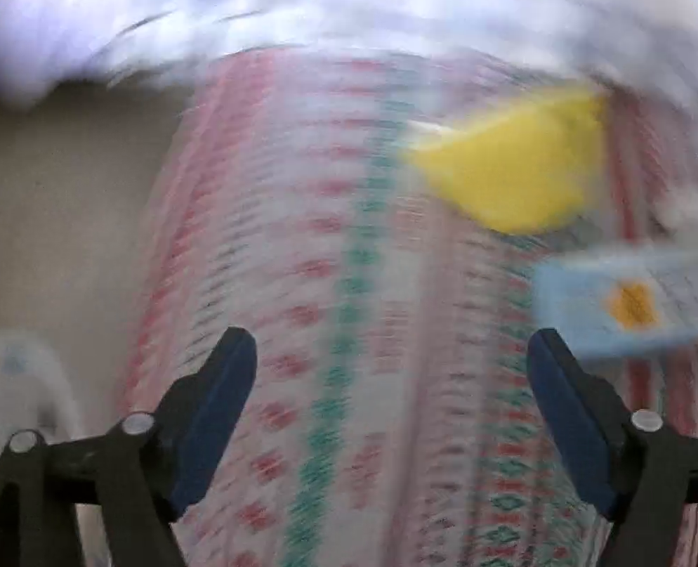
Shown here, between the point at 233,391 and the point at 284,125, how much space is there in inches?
8.87

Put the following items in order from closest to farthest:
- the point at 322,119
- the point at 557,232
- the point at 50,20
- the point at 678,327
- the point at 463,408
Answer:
the point at 678,327
the point at 463,408
the point at 557,232
the point at 322,119
the point at 50,20

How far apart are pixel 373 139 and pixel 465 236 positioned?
0.090m

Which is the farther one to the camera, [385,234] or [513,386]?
[385,234]

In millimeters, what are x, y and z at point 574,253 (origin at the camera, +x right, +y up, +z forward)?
(125, 14, 216)

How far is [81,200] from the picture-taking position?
705 mm

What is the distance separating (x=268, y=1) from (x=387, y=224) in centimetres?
20.6

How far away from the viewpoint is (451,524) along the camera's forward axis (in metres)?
0.170

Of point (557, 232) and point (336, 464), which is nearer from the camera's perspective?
point (336, 464)

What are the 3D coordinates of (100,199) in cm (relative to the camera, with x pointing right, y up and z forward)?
(-46.6, 13.8, 69.6)

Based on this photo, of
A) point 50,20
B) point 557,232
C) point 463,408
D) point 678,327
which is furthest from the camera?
point 50,20

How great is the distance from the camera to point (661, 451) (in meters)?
0.060

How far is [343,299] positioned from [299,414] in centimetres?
6.3

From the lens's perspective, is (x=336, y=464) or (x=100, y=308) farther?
(x=100, y=308)

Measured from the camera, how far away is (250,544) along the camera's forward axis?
177mm

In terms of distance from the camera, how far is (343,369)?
0.209m

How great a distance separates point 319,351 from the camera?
215 millimetres

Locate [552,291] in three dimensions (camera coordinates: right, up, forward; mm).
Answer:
(94, -6, 186)

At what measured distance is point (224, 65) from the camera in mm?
313

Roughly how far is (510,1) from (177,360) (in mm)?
293

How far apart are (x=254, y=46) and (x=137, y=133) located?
0.579 meters

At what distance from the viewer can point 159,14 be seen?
30.7 centimetres

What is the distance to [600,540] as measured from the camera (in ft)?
0.501
